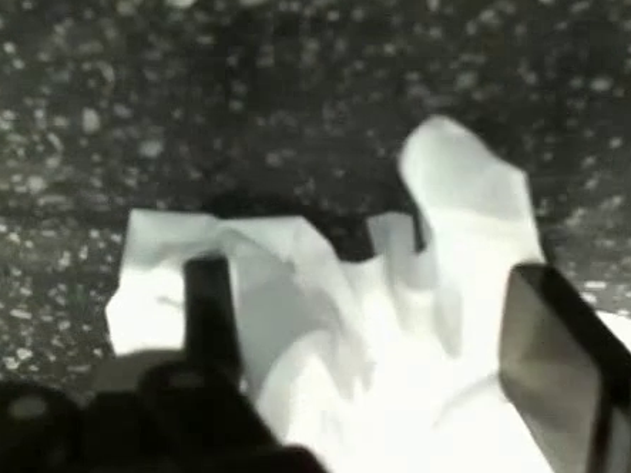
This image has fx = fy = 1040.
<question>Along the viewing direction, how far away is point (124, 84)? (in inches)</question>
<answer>5.5 inches</answer>
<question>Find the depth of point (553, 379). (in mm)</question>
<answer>146 millimeters</answer>
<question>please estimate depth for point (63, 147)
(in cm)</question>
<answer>15.4 centimeters</answer>
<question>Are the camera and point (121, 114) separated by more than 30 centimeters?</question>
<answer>No</answer>
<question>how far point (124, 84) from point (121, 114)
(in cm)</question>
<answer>0.7 centimeters</answer>
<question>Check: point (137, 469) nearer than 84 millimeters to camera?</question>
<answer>No</answer>
